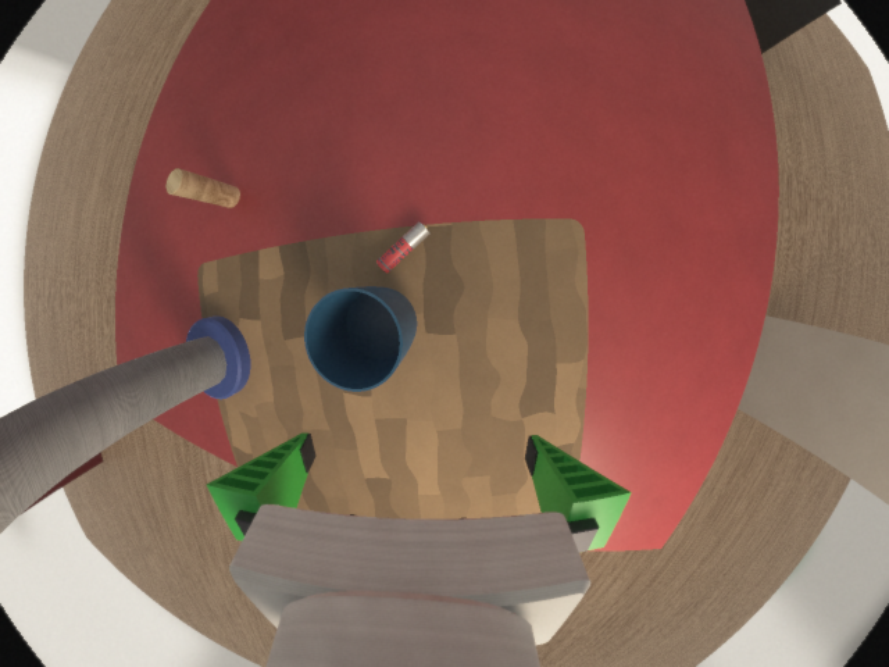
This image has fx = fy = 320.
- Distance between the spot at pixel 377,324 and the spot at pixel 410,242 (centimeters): 8
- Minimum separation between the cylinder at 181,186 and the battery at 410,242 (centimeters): 17
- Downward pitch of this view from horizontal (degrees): 80
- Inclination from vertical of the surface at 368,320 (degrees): 90
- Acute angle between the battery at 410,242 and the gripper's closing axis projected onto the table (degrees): 42
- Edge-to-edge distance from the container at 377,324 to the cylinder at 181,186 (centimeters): 17
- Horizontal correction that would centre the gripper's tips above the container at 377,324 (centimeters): 7
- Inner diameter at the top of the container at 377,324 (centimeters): 6
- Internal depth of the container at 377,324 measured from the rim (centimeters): 7
